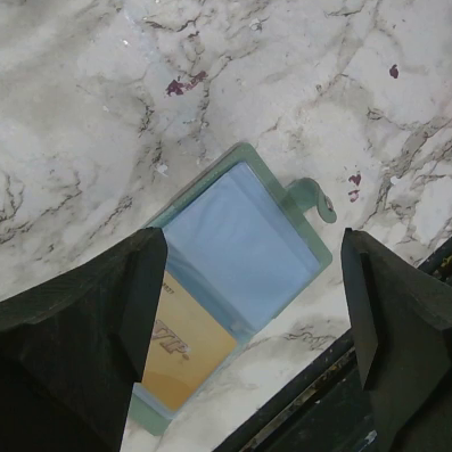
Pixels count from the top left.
Which side would I find the gold card at pixel (x=189, y=344) on relative to my fingers, left or right? Tell me briefly.
Answer: Looks like left.
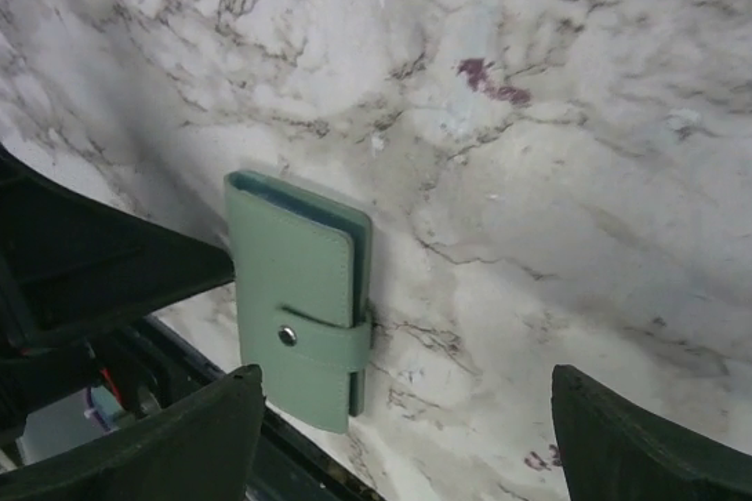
Which side would I find the strap at pixel (x=331, y=345) on relative to my fingers, left or right? Tell me briefly.
Answer: Looks like left.
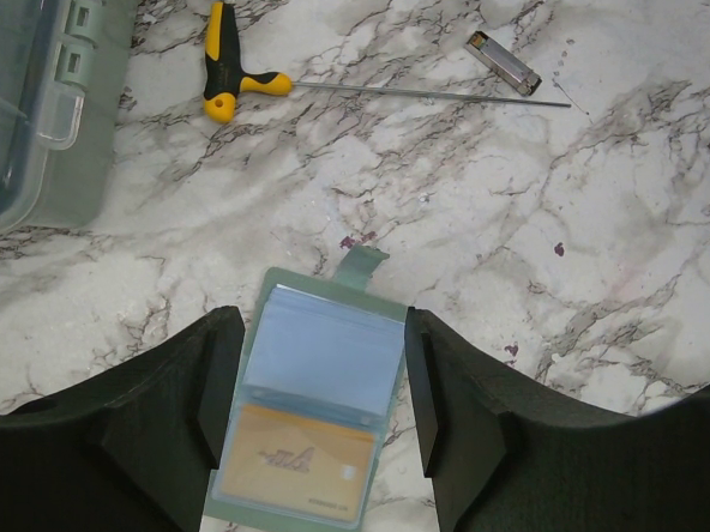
Which side would I find the gold credit card at pixel (x=289, y=461) on relative to my fingers, left or right? Tell me briefly.
Answer: Looks like left.
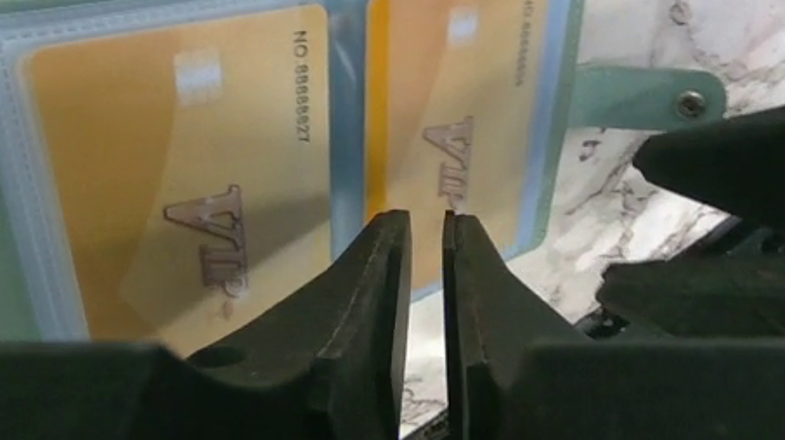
Which side would I find the gold credit card at pixel (x=184, y=130) on relative to my fingers, left or right? Tell me briefly.
Answer: Looks like left.
